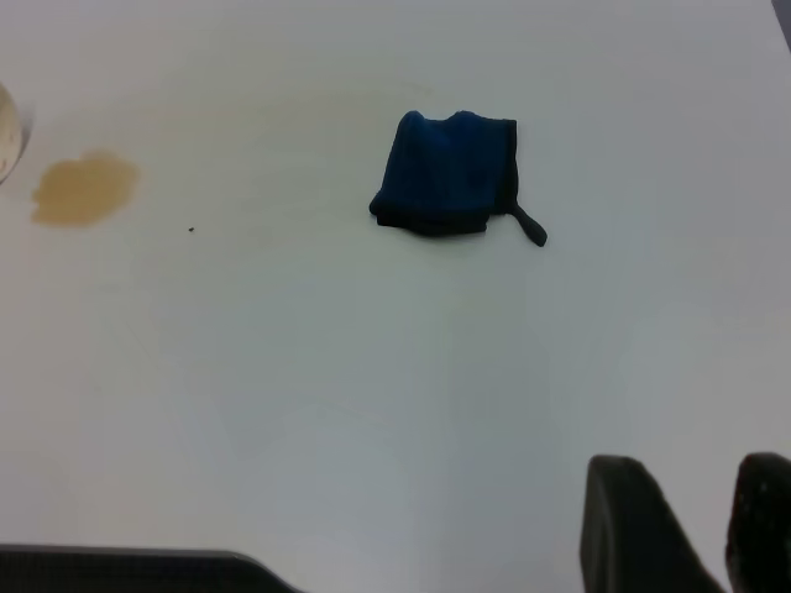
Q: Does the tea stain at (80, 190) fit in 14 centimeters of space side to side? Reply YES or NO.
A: YES
